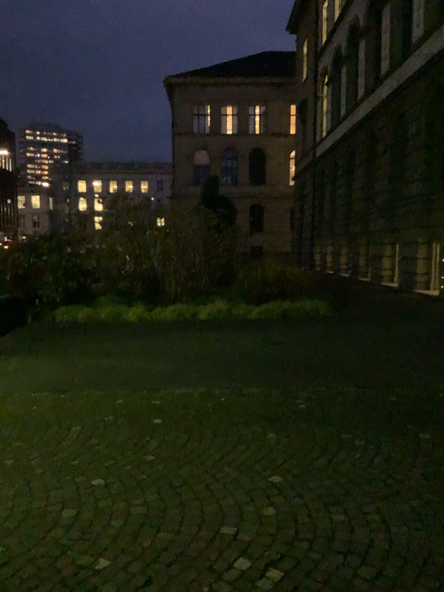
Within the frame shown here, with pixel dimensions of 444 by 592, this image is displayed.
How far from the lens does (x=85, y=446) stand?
4.02 metres

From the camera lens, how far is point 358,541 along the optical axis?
2691 millimetres

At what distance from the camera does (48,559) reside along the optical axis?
2.58 metres

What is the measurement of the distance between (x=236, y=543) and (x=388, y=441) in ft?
6.07

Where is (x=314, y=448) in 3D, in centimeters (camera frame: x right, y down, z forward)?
(74, 126, 389)

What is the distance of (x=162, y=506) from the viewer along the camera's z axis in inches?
121

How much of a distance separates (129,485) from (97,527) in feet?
1.65

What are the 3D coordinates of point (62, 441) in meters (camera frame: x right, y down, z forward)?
(-1.32, 1.27, 4.11)

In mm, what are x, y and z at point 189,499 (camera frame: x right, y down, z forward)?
(-201, 1341, 3150)

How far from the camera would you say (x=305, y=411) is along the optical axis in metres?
4.68

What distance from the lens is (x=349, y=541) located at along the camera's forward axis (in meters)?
2.69

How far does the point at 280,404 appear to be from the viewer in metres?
4.87

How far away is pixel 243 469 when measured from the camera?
3561mm

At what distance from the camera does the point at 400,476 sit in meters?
3.44
